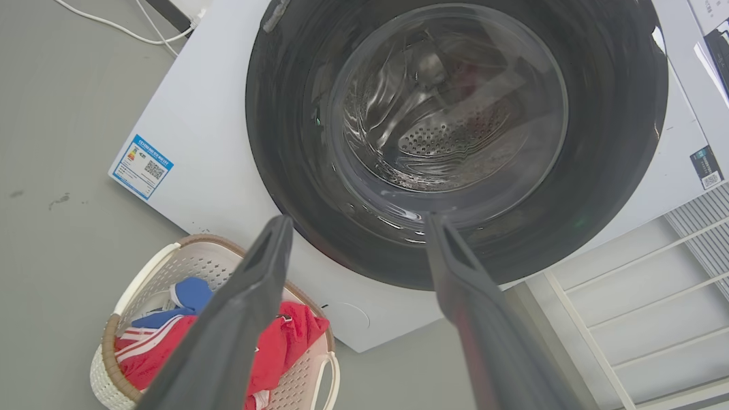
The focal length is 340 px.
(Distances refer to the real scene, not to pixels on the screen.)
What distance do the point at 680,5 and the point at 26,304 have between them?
85.8cm

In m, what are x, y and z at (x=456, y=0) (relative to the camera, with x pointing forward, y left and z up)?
(0.348, -0.098, 0.220)

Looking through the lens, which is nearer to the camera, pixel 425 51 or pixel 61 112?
pixel 425 51

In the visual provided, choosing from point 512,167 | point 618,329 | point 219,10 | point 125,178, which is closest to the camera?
point 219,10

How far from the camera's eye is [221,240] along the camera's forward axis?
504 millimetres

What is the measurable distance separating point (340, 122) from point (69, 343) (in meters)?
0.467

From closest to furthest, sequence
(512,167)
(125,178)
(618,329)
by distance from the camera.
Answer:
(512,167), (125,178), (618,329)

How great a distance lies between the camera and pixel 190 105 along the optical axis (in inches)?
18.35

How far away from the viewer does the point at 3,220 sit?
0.451 meters

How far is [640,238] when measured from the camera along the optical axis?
1.622 metres

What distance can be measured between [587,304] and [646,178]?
5.794 ft

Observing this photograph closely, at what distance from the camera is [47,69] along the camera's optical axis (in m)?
0.616

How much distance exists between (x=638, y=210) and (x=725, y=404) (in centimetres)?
180.7

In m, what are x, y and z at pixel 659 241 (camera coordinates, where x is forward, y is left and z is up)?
(1.625, -1.512, -0.188)

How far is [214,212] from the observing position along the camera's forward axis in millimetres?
572

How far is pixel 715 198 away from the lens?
1.503m

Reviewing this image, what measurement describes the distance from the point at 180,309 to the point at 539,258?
516 millimetres

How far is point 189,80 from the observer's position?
17.55 inches

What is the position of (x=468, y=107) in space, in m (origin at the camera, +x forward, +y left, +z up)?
(0.452, -0.142, 0.134)

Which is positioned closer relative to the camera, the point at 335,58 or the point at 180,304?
the point at 335,58

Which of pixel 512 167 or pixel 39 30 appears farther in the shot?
pixel 39 30

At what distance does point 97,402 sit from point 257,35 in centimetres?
50.3

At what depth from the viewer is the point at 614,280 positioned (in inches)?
69.00
